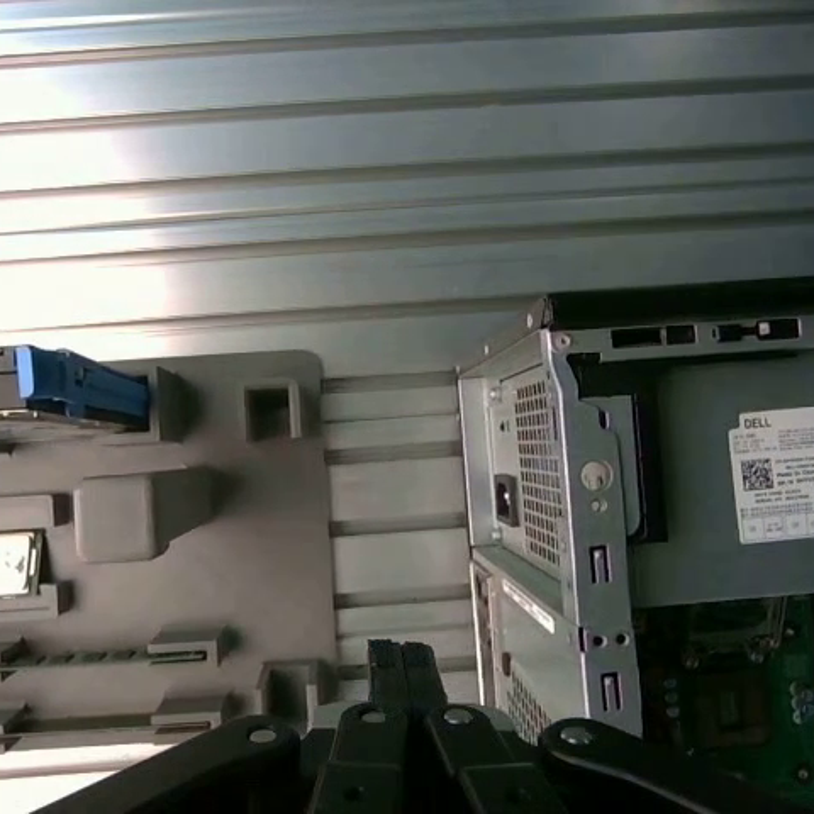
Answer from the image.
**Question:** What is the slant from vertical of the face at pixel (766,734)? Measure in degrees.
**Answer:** 87

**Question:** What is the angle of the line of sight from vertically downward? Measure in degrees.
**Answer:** 6

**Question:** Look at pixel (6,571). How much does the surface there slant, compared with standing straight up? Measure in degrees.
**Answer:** 78

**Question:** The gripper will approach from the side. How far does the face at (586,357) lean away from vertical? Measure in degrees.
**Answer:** 82

